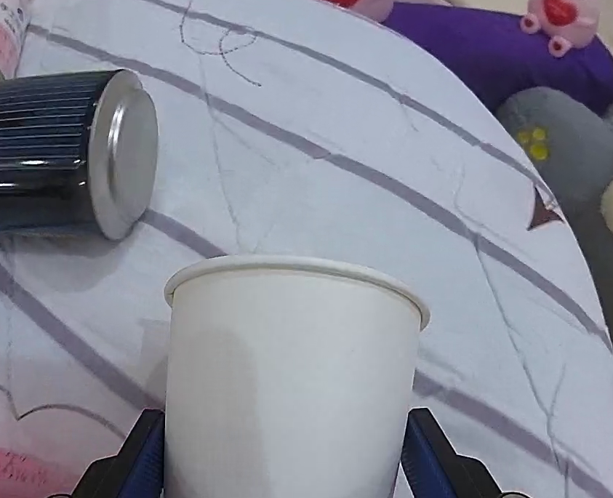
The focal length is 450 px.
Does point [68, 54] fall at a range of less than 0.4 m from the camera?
Yep.
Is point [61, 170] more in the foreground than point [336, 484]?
Nope.
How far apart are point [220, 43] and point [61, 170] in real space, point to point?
0.143 m.
